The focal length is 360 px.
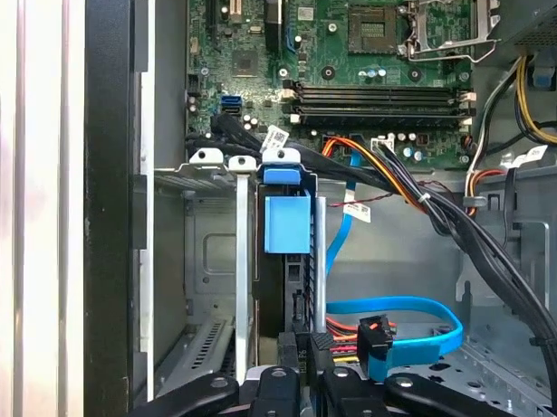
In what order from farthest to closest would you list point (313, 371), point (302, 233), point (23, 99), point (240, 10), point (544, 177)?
point (23, 99) → point (240, 10) → point (544, 177) → point (302, 233) → point (313, 371)

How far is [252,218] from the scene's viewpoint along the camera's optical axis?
170mm

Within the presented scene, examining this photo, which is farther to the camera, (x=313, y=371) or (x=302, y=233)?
(x=302, y=233)

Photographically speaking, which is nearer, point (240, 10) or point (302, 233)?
point (302, 233)

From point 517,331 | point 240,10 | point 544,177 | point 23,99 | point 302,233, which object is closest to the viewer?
point 302,233

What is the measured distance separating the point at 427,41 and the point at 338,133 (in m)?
0.113

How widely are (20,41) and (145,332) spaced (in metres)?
0.318

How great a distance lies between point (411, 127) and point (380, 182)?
7.9 centimetres

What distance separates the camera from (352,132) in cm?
30.1

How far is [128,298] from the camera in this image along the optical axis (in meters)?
0.148

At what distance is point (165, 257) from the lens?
9.82 inches

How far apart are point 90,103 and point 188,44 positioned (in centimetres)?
18.4

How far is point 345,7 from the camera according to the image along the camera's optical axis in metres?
0.308

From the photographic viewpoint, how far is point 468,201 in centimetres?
28.7

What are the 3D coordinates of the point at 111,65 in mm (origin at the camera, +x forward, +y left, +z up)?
(148, 69, 59)

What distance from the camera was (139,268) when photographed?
0.502ft

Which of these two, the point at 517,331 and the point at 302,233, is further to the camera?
the point at 517,331

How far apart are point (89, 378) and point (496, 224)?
26.9 cm

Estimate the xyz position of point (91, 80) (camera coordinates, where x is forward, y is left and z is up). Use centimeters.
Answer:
(14.7, 7.7, 5.3)

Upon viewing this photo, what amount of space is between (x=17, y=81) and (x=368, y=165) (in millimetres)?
318

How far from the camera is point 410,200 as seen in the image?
255mm

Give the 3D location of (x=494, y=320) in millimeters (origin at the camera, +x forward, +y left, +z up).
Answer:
(281, -172, -89)

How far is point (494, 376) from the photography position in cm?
22.3
